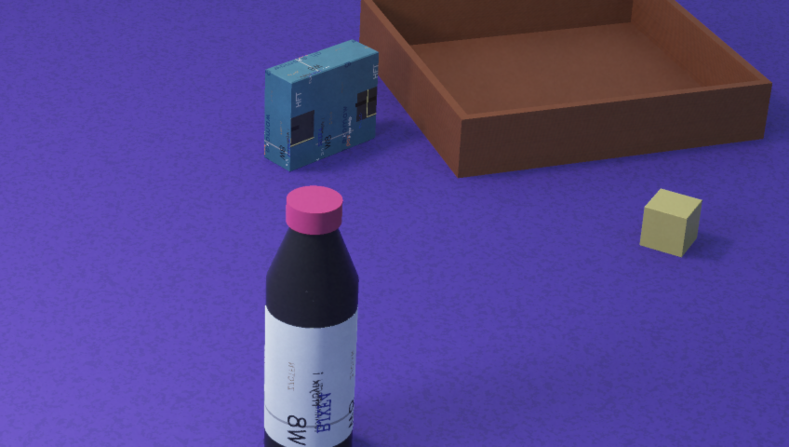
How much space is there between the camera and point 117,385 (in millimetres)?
1101

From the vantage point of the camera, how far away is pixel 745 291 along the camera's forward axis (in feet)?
4.022

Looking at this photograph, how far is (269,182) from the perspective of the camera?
1327mm

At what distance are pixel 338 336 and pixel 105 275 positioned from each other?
26.6cm

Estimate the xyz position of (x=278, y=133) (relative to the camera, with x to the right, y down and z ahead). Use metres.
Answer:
(-0.084, -0.065, 1.337)

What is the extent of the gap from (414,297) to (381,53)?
333mm

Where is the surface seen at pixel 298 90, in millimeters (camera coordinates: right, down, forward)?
(-69, -95, 1314)

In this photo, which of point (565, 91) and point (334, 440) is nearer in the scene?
point (334, 440)

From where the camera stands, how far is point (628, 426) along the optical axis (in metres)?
1.088

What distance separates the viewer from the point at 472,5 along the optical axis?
5.055 feet

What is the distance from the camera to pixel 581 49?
1.547 m

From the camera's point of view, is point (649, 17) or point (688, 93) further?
point (649, 17)

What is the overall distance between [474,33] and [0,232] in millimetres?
485

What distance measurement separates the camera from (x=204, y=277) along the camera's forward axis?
1210 mm

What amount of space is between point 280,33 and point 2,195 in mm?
348

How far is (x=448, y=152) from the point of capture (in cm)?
135.7

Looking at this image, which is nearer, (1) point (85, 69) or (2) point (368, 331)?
(2) point (368, 331)
